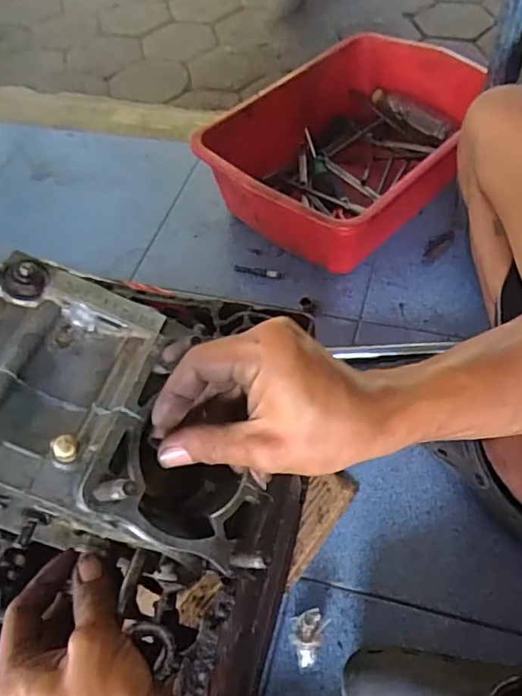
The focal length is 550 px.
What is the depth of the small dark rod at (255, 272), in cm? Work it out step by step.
Opposite edges: (233, 269), (282, 276)
Real size ≈ 8.4 cm
Size in pixels = √((282 − 233)² + (276 − 269)²) = 49 px
Depth = focal length × real size / size in pixels = 550 × 8.4 / 49 = 94.3 cm
